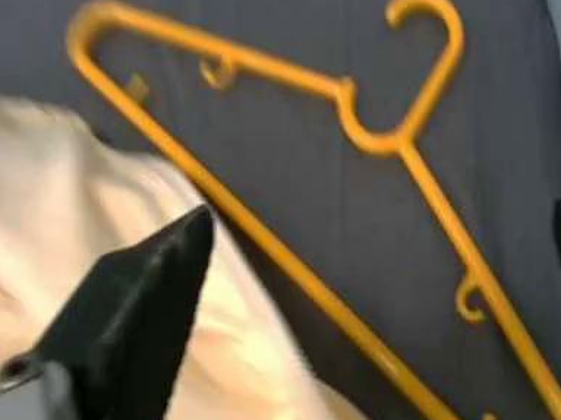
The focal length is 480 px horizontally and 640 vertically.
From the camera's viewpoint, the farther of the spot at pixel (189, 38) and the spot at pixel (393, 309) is the spot at pixel (189, 38).
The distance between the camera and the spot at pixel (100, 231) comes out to 28.4 cm.
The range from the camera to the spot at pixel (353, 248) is 30.3 cm.
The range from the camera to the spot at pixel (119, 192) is 29.2 cm.
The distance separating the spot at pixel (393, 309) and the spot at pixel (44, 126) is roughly 23.1 cm.
